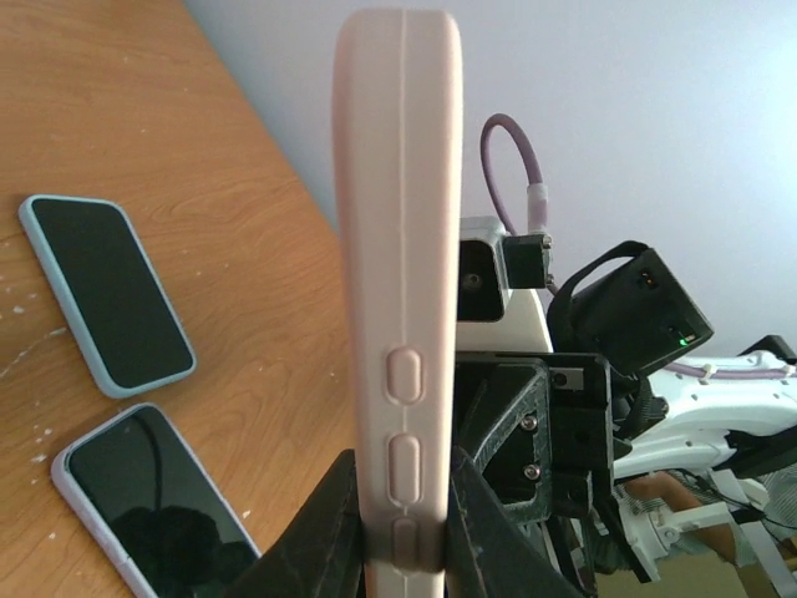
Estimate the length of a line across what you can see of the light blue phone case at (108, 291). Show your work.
Physical span ≈ 15.2 cm
Opposite edges: (63, 196), (155, 388)
Span in pixels = √((155 − 63)² + (388 − 196)²) = 213 px
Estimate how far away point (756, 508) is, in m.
0.693
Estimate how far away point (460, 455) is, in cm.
8.6
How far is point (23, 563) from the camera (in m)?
0.236
